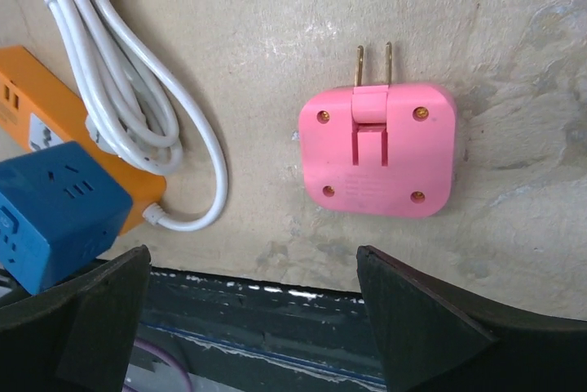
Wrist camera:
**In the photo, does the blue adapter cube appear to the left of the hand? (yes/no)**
yes

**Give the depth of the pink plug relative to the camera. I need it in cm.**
15.0 centimetres

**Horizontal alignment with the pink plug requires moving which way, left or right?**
right

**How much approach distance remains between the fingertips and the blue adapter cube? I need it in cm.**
4.4 centimetres

